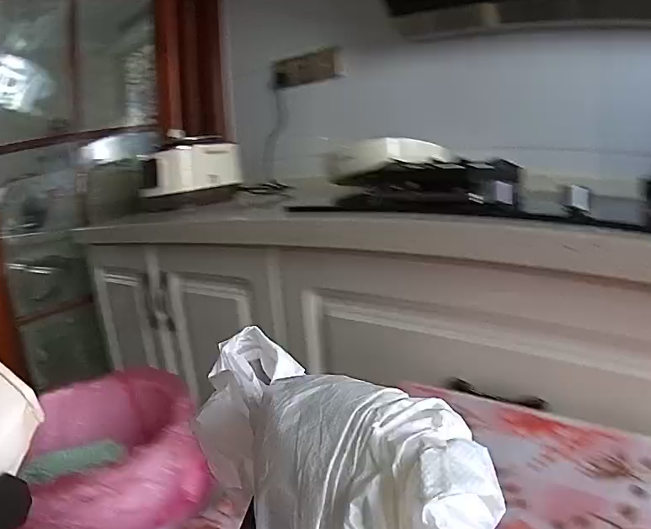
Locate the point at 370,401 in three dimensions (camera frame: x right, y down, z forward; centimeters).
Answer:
(1.0, 3.0, 11.0)

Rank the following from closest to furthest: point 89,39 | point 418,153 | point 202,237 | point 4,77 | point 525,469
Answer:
point 525,469 → point 202,237 → point 418,153 → point 4,77 → point 89,39

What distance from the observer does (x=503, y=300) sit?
1.849 feet

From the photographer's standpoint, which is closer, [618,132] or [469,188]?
[469,188]

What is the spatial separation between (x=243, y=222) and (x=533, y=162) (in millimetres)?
645

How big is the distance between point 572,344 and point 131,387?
0.488 metres

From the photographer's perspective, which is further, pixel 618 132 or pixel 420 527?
pixel 618 132

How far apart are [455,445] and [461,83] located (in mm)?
1169

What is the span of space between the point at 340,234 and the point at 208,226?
294mm

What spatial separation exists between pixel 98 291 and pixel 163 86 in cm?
72.1

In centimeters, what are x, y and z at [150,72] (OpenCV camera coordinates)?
(-58.4, -66.7, 160.2)

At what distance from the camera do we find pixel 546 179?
1042mm

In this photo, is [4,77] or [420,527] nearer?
[420,527]

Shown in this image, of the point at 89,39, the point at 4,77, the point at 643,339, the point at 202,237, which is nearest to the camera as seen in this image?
the point at 643,339

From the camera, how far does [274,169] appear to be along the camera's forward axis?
1578 millimetres

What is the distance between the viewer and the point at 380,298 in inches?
27.07

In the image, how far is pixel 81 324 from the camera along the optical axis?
1.489 m

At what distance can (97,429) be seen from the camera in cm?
53.5

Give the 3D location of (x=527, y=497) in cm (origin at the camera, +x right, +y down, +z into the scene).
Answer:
(17.1, 19.1, 38.1)

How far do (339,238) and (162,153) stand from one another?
0.810 metres

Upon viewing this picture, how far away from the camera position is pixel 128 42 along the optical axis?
5.003 ft

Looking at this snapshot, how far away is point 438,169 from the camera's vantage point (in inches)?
31.83

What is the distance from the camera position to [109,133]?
4.984 feet
